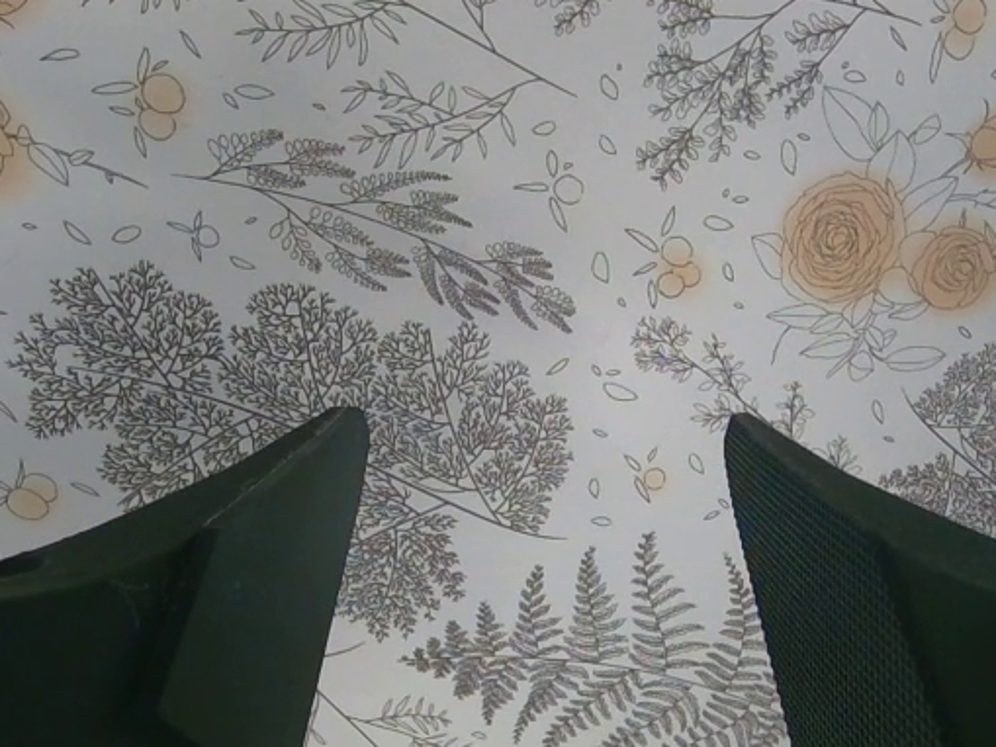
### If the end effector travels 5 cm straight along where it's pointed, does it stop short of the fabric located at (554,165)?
yes

